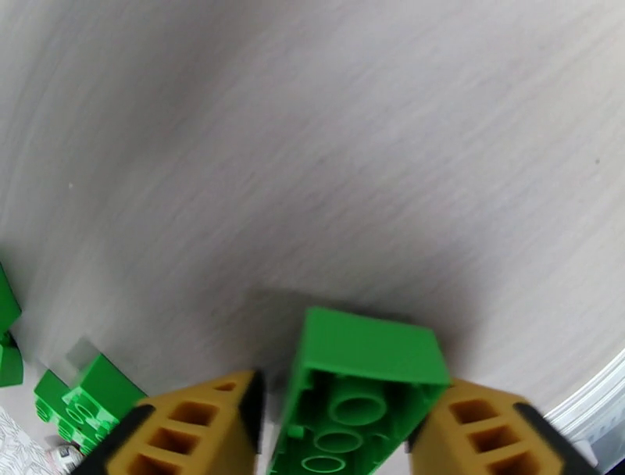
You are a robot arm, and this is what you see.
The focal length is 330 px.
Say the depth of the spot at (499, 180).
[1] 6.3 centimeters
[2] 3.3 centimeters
[1]
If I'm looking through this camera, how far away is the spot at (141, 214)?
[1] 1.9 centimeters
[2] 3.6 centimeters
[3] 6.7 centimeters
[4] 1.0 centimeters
[3]
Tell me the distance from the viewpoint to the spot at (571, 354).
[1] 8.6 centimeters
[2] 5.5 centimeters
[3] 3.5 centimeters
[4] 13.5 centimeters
[1]
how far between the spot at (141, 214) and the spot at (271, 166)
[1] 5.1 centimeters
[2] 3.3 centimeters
[2]
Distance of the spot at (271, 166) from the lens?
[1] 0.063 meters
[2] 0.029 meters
[1]
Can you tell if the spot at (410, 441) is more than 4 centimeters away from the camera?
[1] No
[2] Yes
[2]
